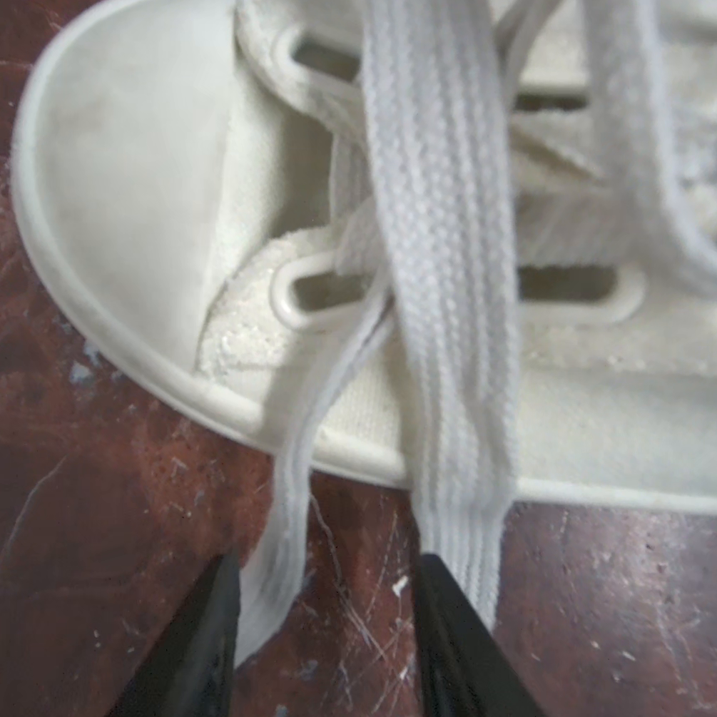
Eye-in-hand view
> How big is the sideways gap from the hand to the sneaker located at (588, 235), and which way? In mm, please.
Right: 33 mm.
